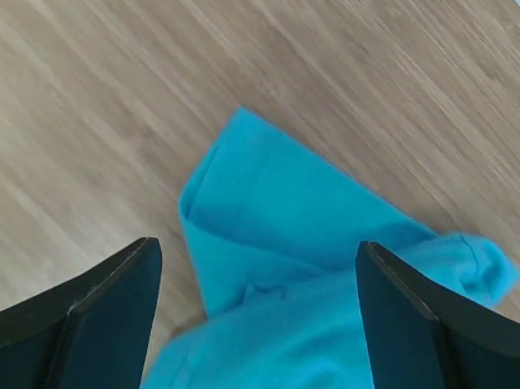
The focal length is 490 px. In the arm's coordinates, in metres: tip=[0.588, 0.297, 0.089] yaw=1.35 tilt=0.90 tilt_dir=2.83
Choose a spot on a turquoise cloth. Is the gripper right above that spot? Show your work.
Turquoise cloth: pixel (288, 309)
Spot straight below the gripper: (241, 241)
Error right in the image ≈ 0.018 m
Error up in the image ≈ -0.027 m
Image right, in the arm's axes = (cos(yaw), sin(yaw)) = (cos(1.35), sin(1.35)) = (0.219, 0.976)
Image up, in the arm's axes = (-sin(yaw), cos(yaw)) = (-0.976, 0.219)
Move = error right · image right + error up · image up = 0.018 · (0.219, 0.976) + (-0.027) · (-0.976, 0.219) = (0.030, 0.012) m
New position = tip + move = (0.588, 0.297) + (0.030, 0.012) = (0.618, 0.309) m
Distance to move = √(0.030² + 0.012²) = 0.032 m
Lined up (within 0.02 m)? 0.032 ≥ 0.02, so no
